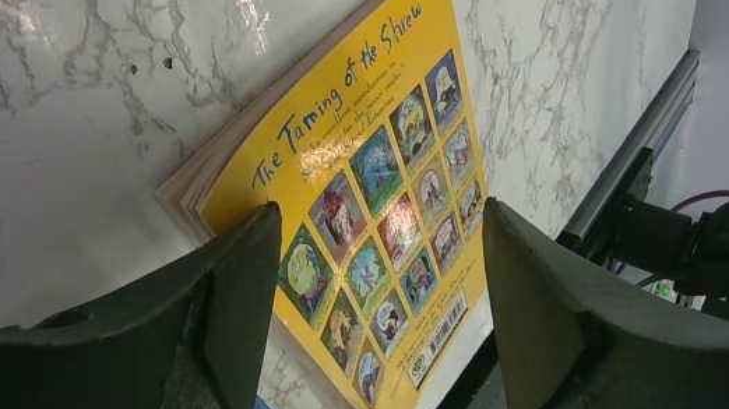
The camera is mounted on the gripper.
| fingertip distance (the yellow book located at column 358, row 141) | 0.04 m |
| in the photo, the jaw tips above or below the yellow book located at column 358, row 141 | below |
